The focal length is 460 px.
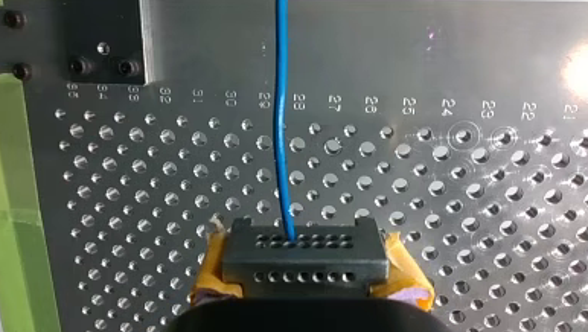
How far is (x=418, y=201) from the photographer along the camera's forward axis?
10.41 inches

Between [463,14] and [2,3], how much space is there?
262 millimetres

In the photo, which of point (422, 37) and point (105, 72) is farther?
point (105, 72)

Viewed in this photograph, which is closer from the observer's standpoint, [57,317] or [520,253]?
[520,253]

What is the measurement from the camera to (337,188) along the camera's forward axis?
0.878ft

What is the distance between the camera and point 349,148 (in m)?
0.260

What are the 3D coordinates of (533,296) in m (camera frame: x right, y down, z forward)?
(0.140, 0.076, 0.266)

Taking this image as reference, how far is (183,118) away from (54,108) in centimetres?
8.3

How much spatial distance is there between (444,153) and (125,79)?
185mm

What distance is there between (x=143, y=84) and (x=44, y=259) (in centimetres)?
15.2

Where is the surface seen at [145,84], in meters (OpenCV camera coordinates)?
(-0.086, -0.047, 0.270)

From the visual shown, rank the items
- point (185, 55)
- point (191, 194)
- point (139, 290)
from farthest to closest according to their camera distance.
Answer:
1. point (139, 290)
2. point (191, 194)
3. point (185, 55)

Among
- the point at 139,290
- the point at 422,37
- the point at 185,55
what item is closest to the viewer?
the point at 422,37

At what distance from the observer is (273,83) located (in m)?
0.259

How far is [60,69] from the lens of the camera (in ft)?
0.919

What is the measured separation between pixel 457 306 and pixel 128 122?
0.228 meters

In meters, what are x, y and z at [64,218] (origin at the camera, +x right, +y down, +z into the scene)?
(-0.154, 0.035, 0.308)

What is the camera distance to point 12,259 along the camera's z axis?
1.069 ft

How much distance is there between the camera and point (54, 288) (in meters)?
0.326

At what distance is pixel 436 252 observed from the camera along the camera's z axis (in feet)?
0.879

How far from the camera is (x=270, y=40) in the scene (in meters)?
0.253

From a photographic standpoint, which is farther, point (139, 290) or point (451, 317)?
point (139, 290)

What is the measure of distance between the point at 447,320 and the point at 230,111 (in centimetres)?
18.1
